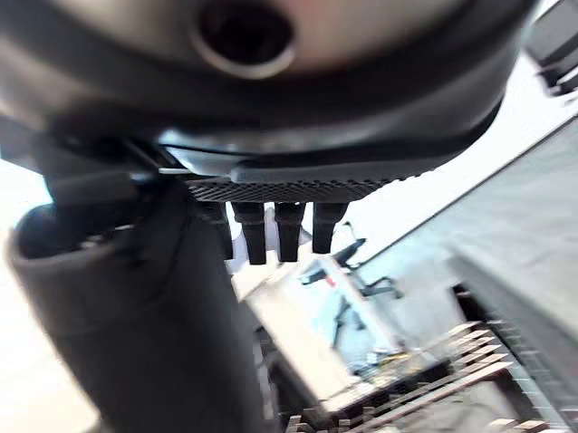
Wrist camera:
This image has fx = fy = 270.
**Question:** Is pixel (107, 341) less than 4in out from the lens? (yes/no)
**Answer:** Yes.

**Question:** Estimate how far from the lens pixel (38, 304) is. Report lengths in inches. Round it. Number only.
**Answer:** 2

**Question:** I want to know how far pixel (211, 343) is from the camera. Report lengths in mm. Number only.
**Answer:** 82

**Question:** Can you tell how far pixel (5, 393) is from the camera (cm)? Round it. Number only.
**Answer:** 57

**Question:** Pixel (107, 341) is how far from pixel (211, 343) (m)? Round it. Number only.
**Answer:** 0.03

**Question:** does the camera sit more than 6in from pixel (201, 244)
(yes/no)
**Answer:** No.

